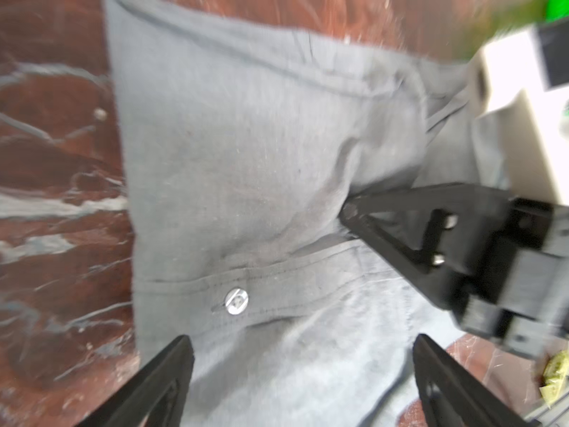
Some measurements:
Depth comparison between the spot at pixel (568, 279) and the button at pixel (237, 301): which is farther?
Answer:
the button at pixel (237, 301)
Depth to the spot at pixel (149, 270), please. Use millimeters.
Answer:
125 millimeters, roughly.
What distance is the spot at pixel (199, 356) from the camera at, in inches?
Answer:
The spot at pixel (199, 356) sits about 5.2 inches away.
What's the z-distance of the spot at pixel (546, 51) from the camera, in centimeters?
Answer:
Roughly 10.2 centimeters.
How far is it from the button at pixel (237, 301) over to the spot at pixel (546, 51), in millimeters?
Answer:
Best guess: 193 millimeters.
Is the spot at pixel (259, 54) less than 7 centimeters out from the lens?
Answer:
no
